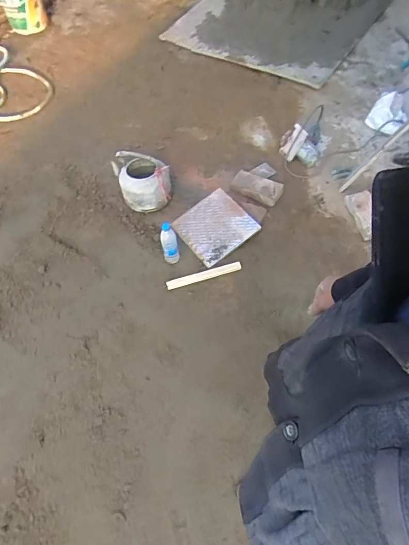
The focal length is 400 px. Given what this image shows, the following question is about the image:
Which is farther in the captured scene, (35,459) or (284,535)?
(35,459)

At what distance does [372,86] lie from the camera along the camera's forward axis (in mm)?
2294

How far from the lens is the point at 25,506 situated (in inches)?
50.80

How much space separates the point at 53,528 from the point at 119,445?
0.30 meters

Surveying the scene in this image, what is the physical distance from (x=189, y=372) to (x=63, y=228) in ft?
3.08

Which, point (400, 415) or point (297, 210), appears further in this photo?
point (297, 210)

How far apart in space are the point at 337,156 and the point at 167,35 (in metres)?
1.37

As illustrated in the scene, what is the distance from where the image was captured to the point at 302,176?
1933 millimetres

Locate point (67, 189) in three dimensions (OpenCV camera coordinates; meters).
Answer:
(-0.684, -0.415, 2.005)

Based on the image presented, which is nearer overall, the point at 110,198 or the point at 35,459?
the point at 35,459

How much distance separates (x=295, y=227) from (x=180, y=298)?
0.60 metres

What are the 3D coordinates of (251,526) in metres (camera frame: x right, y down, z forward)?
(0.067, 0.361, 0.568)

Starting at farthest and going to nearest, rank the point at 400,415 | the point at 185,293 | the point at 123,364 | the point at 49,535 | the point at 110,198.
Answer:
the point at 110,198, the point at 185,293, the point at 123,364, the point at 49,535, the point at 400,415

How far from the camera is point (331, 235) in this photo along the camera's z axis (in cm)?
177.2

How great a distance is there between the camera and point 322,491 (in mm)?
337

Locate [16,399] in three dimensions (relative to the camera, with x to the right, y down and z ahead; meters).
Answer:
(-0.684, 0.461, 1.455)

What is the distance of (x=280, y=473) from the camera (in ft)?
1.55

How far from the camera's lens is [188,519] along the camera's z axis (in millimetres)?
1261

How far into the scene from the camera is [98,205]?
1943 mm

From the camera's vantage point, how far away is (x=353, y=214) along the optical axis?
1.77m

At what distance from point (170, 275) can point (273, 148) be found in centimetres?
93.2

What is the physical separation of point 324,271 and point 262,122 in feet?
3.09

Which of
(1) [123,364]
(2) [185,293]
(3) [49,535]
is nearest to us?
(3) [49,535]
